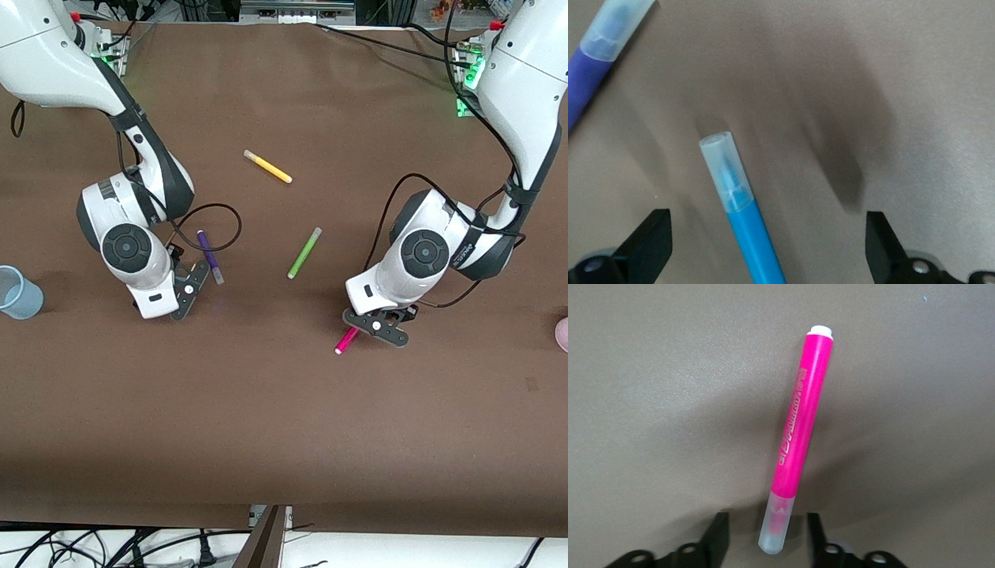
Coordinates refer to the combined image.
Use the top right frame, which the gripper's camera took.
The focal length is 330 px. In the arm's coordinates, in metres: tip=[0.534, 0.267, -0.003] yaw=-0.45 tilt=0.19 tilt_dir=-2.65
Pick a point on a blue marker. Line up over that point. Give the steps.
Blue marker: at (750, 235)
Spot straight below the gripper: (773, 215)
Gap right in the image: about -0.011 m
Gap up in the image: about -0.005 m
Image right, in the arm's axes = (cos(yaw), sin(yaw)) = (cos(-0.45), sin(-0.45)) = (0.900, -0.435)
Image up, in the arm's axes = (-sin(yaw), cos(yaw)) = (0.435, 0.900)
Move = gap right * image right + gap up * image up = -0.011 * (0.900, -0.435) + (-0.005) * (0.435, 0.900) = (-0.012, 0.000) m
Goal = tip + move = (0.534, 0.267) + (-0.012, 0.000) = (0.522, 0.267) m
Length of the move = sqrt((-0.012)^2 + 0.000^2) = 0.012 m
Lined up before the move (within 0.02 m)? 0.012 < 0.02, so yes
